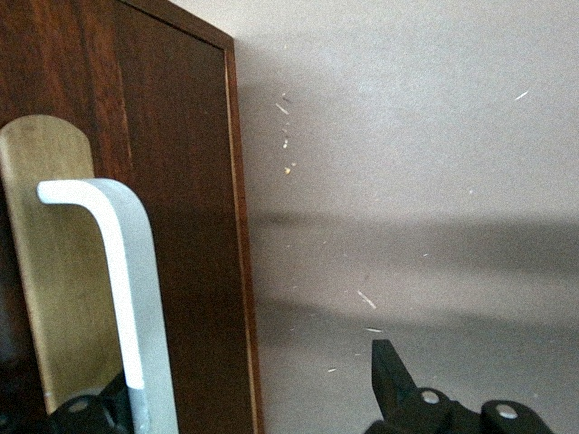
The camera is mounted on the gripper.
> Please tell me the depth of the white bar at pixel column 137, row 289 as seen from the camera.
115mm
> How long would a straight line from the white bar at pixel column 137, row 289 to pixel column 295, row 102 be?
166mm
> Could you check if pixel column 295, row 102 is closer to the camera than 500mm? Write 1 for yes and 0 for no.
1
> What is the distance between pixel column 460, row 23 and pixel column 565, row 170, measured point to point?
97mm
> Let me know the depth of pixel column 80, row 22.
141mm
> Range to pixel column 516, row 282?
203mm
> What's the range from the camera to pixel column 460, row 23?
190mm
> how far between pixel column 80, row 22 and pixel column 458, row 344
262mm
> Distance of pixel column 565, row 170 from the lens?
183mm
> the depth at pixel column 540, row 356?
204mm
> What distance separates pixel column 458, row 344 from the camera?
222mm
